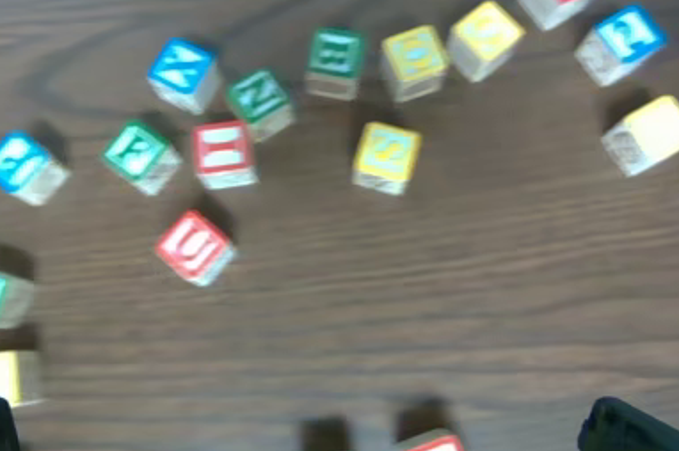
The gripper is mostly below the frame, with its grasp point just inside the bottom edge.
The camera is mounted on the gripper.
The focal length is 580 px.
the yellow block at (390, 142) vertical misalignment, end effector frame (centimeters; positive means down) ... 3
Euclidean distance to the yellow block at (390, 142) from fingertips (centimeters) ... 25
